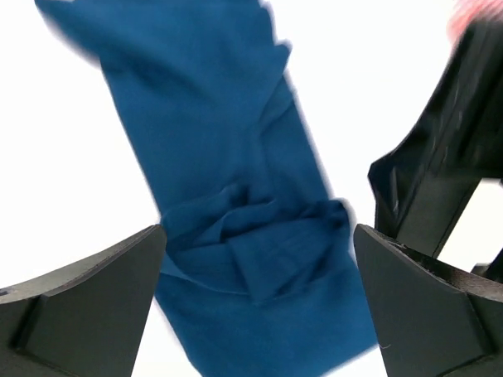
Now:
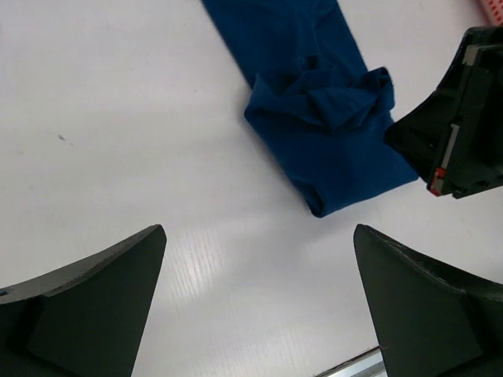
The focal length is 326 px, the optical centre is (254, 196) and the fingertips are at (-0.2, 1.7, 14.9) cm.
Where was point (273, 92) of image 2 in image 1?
[181, 242]
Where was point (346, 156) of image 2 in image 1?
[279, 330]
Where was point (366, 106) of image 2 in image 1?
[310, 263]
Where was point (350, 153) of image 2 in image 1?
[284, 326]
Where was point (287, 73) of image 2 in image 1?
[204, 213]
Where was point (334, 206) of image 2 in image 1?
out of view
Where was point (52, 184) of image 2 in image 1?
out of view
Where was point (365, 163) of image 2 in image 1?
[305, 337]
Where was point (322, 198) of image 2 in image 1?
out of view
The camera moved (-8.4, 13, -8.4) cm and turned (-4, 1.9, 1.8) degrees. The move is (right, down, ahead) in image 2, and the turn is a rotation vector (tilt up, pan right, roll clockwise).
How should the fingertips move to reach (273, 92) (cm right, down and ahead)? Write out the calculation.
Match in image 1: (181, 242)
Lens distortion: small
Without the rotation = (181, 242) rotated by (4, -1.9, -1.8) degrees = (171, 222)
Parallax in y = 222 - 92 = 130 px
Pixels from centre = 222 - 196 = 26 px
Depth = (focal length · move down - pixels from centre · move ahead) / parallax = (326 · 13 - 26 · (-8.4)) / 130 = (4238 - (-218.4)) / 130 = 4456.4 / 130 = 34.3 cm
Right of the camera = (x - centre x) · depth / focal length = (273 - 254) · 34.3 / 326 = 2.0 cm
Down from the camera = (y - centre y) · depth / focal length = (92 - 196) · 34.3 / 326 = -10.9 cm
From the fingertips = (right, down, depth) - fingertips = (2.0, -10.9, 34.3) - (-0.2, 1.7, 14.9) = (2.2, -12.6, 19.4) cm
Between the fingers? no
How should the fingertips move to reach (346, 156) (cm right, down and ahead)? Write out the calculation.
Match in image 1: (279, 330)
Lens distortion: small
Without the rotation = (279, 330) rotated by (4, -1.9, -1.8) degrees = (271, 303)
Parallax in y = 303 - 156 = 147 px
Pixels from centre = 303 - 196 = 107 px
Depth = (focal length · move down - pixels from centre · move ahead) / parallax = (326 · 13 - 107 · (-8.4)) / 147 = (4238 - (-898.8)) / 147 = 5136.8 / 147 = 34.9 cm
Right of the camera ≈ 10.0 cm
Down from the camera ≈ -4.4 cm
From the fingertips = (right, down, depth) - fingertips = (10.0, -4.4, 34.9) - (-0.2, 1.7, 14.9) = (10.2, -6.1, 20.0) cm
Between the fingers? no
